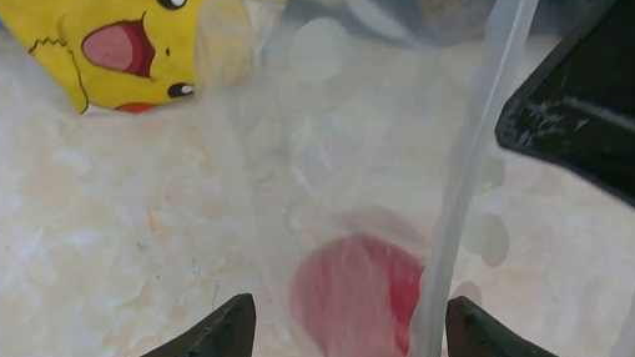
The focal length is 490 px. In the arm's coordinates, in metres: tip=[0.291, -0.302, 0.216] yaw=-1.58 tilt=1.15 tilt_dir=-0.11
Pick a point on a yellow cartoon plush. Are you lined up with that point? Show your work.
Yellow cartoon plush: pixel (105, 15)
Going straight down, the gripper lands at: (298, 349)
Error right in the picture ≈ -0.125 m
Error up in the picture ≈ 0.184 m
Picture right, in the arm's axes = (cos(yaw), sin(yaw)) = (cos(-1.58), sin(-1.58)) = (-0.009, -1.000)
Picture up, in the arm's axes = (-sin(yaw), cos(yaw)) = (1.000, -0.009)
Move = error right * picture right + error up * picture up = -0.125 * (-0.009, -1.000) + 0.184 * (1.000, -0.009) = (0.185, 0.123) m
Goal = tip + move = (0.291, -0.302) + (0.185, 0.123) = (0.476, -0.179) m
Length of the move = sqrt(0.185^2 + 0.123^2) = 0.222 m
Lined up (within 0.02 m)? 0.222 >= 0.02, so no
